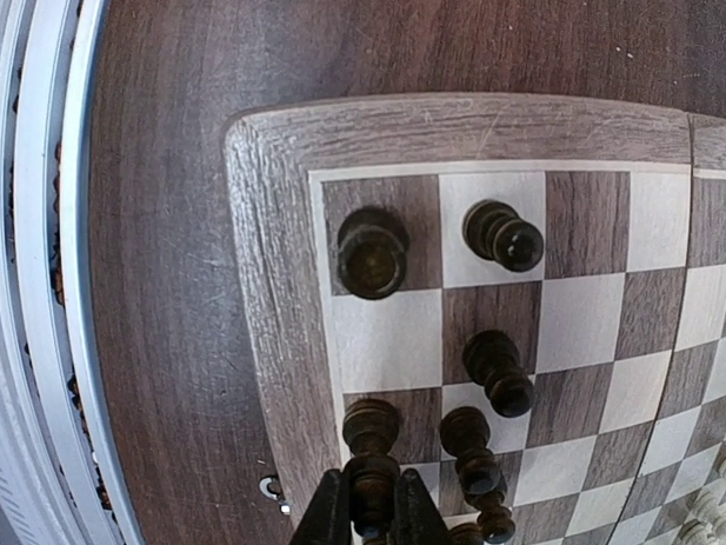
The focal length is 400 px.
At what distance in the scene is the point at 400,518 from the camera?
0.072 meters

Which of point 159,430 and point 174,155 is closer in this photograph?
point 174,155

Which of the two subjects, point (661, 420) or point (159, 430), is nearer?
point (661, 420)

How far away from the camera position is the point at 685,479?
0.429 feet

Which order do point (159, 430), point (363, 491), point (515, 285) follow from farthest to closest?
point (159, 430), point (515, 285), point (363, 491)

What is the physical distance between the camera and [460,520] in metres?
0.130

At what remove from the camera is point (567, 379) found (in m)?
0.114

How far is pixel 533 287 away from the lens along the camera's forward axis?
0.106m

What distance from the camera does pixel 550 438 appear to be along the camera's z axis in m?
0.120

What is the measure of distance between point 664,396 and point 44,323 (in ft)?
0.842

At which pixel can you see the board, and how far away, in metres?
(279, 287), 0.107 metres

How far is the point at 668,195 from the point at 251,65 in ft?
0.458

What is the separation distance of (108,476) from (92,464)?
0.011 metres

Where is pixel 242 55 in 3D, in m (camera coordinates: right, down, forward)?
(-0.039, -0.070, 0.113)

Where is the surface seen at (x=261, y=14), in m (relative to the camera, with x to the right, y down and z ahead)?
(-0.033, -0.084, 0.109)

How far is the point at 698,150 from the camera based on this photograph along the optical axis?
94 mm

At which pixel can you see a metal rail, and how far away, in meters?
(42, 287), 0.132 meters

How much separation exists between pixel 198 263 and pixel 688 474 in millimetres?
236

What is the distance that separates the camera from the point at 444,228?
0.335 ft
